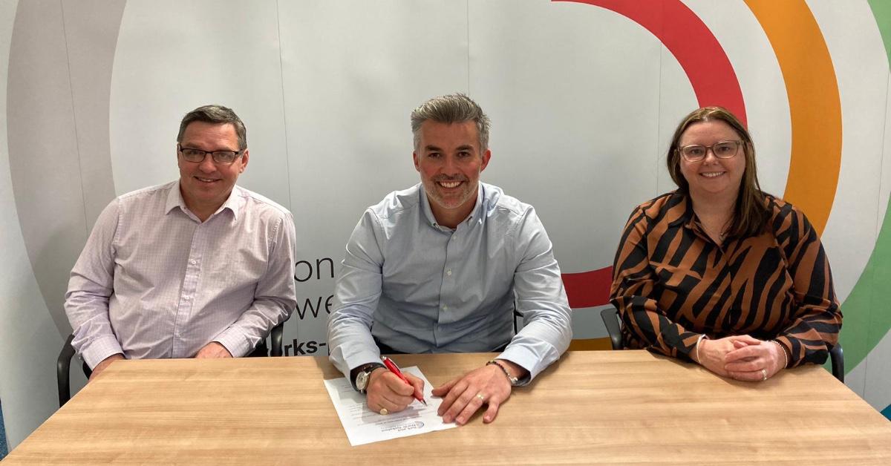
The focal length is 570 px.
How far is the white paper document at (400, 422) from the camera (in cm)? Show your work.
Opposite edges: (324, 380), (456, 427)
Real size ≈ 34.9 cm
Size in the image = √((456 − 324)² + (427 − 380)²) = 140 px
Depth = focal length × real size / size in the image = 570 × 34.9 / 140 = 142.1 cm
